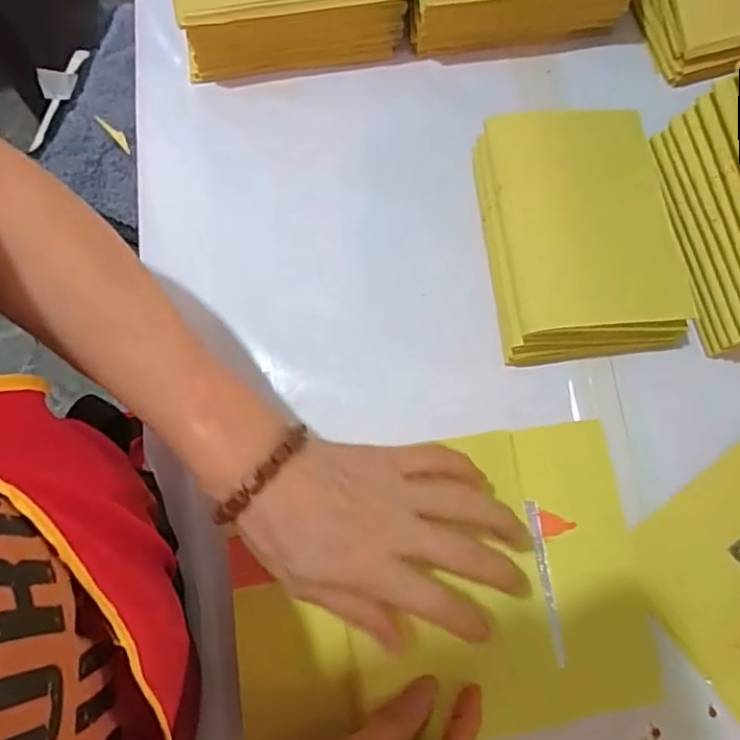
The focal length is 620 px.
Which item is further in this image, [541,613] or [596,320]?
[596,320]

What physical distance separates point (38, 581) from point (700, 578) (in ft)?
1.246

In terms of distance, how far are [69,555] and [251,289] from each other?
0.277 m

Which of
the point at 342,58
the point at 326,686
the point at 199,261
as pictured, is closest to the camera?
the point at 326,686

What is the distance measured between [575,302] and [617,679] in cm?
21.6

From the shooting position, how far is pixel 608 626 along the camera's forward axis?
13.64 inches

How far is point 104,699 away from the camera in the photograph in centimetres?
19.4

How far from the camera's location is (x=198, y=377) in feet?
0.949

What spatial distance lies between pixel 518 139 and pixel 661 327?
15.8cm

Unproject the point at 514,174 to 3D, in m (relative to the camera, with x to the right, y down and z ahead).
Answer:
(0.097, -0.132, 0.415)

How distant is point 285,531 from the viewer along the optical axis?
0.284 meters

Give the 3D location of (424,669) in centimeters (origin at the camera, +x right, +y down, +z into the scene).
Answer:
(3.0, 16.3, 33.5)

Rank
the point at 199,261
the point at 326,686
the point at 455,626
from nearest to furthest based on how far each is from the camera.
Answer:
the point at 455,626, the point at 326,686, the point at 199,261

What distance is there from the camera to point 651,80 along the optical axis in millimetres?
505

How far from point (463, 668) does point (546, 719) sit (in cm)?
5.1

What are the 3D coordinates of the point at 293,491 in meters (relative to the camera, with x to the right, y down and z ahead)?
(-0.036, 0.056, 0.287)

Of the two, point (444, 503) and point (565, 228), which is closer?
point (444, 503)

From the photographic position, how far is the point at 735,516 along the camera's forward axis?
1.294ft

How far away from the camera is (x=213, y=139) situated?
0.482 m

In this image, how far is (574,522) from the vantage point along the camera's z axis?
1.182 feet

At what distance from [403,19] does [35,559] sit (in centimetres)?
45.0

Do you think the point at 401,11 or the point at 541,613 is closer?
the point at 541,613

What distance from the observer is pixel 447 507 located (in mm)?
293
